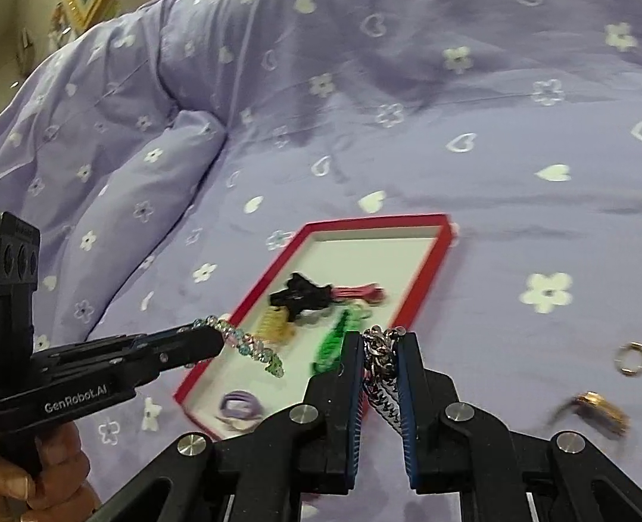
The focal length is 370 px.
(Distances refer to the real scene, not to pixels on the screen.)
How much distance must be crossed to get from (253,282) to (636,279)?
431mm

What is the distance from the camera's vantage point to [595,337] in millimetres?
202

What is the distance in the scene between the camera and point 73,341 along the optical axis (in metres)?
0.60

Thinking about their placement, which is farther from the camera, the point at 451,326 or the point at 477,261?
the point at 477,261

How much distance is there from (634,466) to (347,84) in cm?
61.1

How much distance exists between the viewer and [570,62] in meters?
0.35

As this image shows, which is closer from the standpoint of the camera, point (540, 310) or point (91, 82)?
point (540, 310)

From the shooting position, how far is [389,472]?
0.21m

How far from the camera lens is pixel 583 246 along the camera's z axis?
0.25 m

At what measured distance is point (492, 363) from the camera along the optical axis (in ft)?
0.78

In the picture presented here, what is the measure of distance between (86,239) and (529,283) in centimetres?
78.0

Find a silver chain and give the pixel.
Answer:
(380, 357)

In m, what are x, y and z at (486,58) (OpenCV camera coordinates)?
(0.224, -0.287, 0.419)

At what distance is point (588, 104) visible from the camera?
334 millimetres

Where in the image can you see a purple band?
[240,405]

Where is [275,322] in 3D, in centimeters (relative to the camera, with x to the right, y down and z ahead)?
(-4.7, 6.2, 36.7)

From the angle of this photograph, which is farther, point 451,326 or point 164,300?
point 164,300

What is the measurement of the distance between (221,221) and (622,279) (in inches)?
24.36

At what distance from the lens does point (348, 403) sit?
0.279ft
